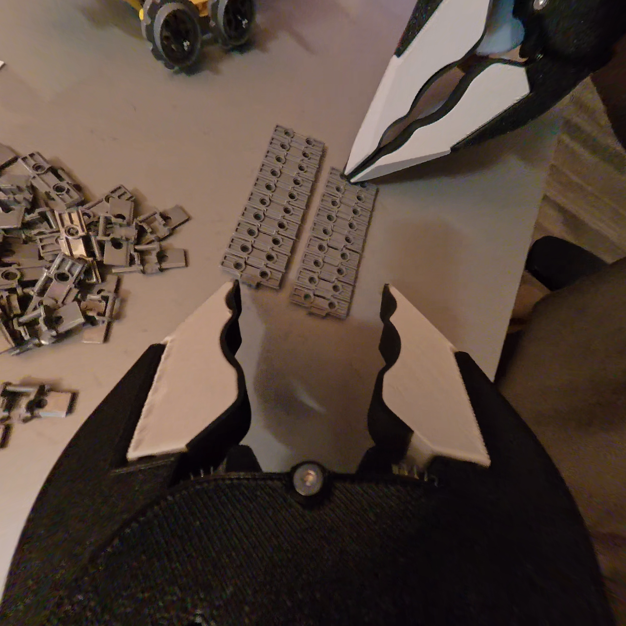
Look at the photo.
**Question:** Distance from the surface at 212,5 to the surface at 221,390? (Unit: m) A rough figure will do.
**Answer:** Estimated: 0.25 m.

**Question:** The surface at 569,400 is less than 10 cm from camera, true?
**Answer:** Nope.

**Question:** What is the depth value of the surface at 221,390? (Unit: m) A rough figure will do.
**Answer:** The camera is 0.07 m from the surface at 221,390.

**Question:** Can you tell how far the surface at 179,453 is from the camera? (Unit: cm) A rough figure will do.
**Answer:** 6 cm, roughly.

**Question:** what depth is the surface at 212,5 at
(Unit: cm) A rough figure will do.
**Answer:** Estimated at 17 cm.

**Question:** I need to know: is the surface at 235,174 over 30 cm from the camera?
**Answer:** Nope.

